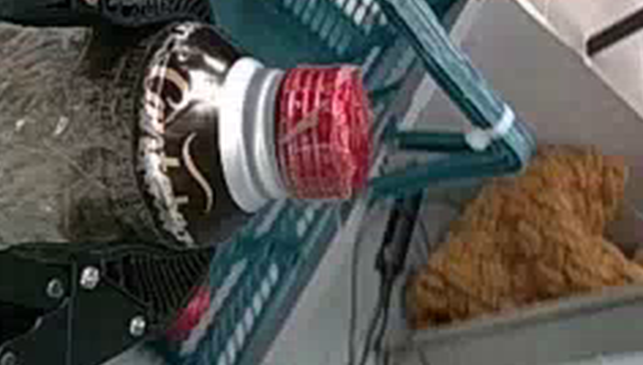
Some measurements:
The camera sees the point at [445, 292] at a depth of 1012mm.
The scene depth at the point at [126, 271] is 150mm.
Between the point at [115, 303] and the point at [636, 55], the one closer to the camera is the point at [115, 303].
The estimated distance from the point at [126, 271] to the point at [445, 292] is 915mm.
Relative to the camera, the point at [513, 186] sits at a depth of 1010mm.
The distance of the point at [115, 303] from the point at [281, 129] is about 55mm.
The distance from the camera to the point at [281, 129] is 145mm.
